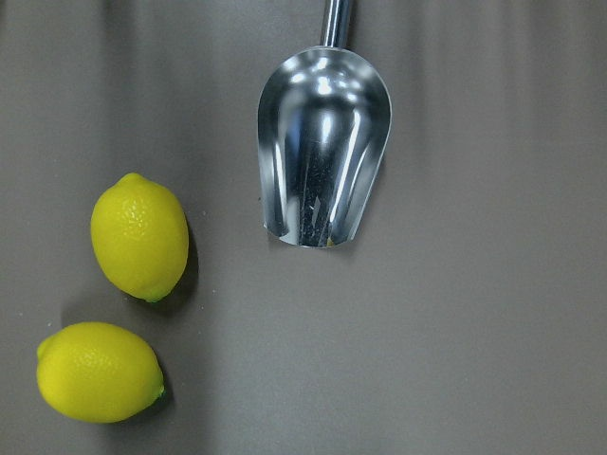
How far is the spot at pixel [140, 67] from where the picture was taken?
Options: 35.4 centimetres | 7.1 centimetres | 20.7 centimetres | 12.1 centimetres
35.4 centimetres
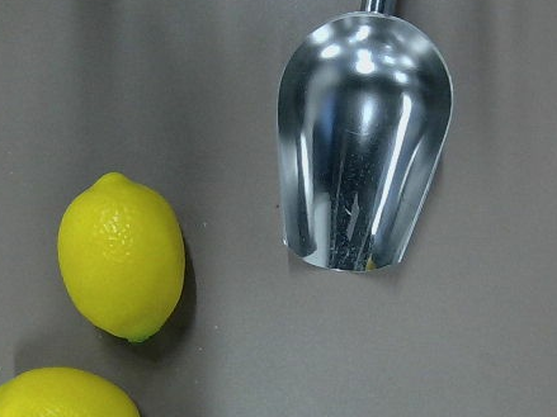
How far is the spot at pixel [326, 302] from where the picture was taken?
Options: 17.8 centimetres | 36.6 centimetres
36.6 centimetres
